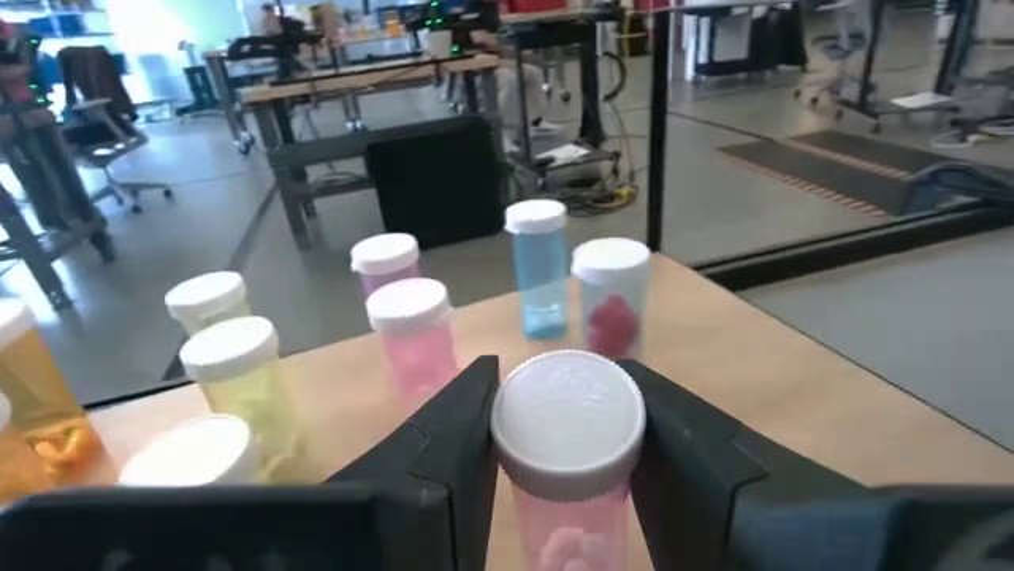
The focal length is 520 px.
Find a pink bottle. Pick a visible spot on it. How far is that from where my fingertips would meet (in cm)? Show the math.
Where the fingertips would meet: pixel (558, 380), depth ≈ 11.0 cm
Pink bottle: pixel (566, 460), depth ≈ 7.9 cm
Forward = object depth - fingertip depth = 7.9 - 11.0 = -3.1 cm
Right of the fingertips ≈ -0.2 cm
Down from the fingertips ≈ 0.7 cm
Distance = sqrt(forward^2 + right^2 + down^2) = sqrt((-3.1)^2 + (-0.2)^2 + 0.7^2) = 3.2 cm
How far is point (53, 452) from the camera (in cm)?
20.3
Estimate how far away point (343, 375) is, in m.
0.244
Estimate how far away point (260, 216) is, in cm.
325.1
